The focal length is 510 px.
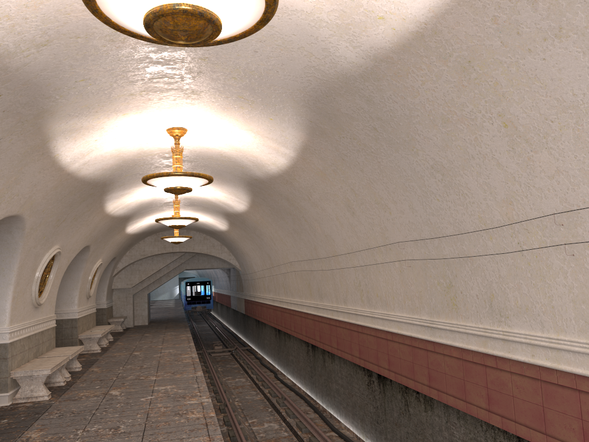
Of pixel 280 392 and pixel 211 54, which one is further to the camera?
pixel 280 392

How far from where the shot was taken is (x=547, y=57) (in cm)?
312

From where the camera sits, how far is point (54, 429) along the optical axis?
6583mm

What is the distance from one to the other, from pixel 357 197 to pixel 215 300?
1319 inches

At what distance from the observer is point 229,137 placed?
7.62 meters

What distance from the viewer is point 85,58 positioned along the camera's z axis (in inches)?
183

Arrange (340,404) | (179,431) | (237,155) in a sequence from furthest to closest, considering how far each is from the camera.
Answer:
(340,404)
(237,155)
(179,431)

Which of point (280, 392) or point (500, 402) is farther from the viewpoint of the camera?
point (280, 392)

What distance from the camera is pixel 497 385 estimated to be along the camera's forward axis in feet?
15.8

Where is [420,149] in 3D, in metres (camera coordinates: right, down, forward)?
(1.21, -0.68, 4.91)

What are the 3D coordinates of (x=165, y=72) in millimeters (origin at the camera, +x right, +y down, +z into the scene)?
(-1349, -1561, 5354)

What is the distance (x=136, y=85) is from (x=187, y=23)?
10.8 feet

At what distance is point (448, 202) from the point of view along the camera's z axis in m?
5.03

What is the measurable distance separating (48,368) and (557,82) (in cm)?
839

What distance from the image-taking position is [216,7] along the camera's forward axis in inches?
99.8

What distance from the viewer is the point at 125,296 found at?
72.5 feet

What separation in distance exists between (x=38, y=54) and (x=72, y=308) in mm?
11228

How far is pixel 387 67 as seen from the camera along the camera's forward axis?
4236mm

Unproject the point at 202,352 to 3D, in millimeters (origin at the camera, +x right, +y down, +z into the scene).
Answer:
(-3582, 5131, 19915)

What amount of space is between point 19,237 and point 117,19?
626 centimetres

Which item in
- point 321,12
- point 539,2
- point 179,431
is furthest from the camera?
point 179,431

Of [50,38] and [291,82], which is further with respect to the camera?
[291,82]

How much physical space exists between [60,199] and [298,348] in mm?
7171
